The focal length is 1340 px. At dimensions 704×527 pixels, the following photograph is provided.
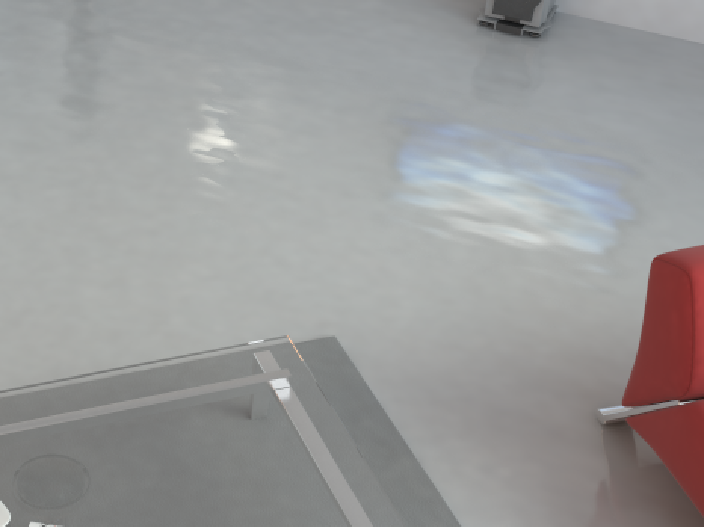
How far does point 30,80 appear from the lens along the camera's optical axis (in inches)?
209

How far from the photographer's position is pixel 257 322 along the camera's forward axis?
13.8ft

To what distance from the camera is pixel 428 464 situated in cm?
377

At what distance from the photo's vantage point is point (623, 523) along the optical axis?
3.68 metres

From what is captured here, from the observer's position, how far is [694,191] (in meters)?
5.10

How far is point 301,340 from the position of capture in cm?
415

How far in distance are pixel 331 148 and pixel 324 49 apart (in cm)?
84

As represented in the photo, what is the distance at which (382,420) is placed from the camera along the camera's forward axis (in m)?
3.88

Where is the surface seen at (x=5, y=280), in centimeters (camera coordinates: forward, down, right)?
(423, 6, -111)

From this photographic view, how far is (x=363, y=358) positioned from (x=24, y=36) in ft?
7.98

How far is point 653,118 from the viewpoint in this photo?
553 centimetres

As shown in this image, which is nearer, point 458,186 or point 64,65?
point 458,186

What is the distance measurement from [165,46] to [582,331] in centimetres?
232

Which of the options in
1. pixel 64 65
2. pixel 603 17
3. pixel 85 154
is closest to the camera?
pixel 85 154

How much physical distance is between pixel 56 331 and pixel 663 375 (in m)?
1.77

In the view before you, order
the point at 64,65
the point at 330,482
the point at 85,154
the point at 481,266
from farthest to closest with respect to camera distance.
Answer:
the point at 64,65 > the point at 85,154 > the point at 481,266 > the point at 330,482

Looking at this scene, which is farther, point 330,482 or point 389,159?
point 389,159

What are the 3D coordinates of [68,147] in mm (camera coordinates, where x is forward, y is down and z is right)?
(4928, -434, -1058)

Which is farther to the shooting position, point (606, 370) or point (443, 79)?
point (443, 79)

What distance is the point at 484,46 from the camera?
5935mm

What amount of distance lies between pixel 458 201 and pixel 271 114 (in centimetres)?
88

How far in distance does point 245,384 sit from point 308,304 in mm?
819

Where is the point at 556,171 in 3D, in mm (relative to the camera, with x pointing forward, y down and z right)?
(5120, -348, 760)
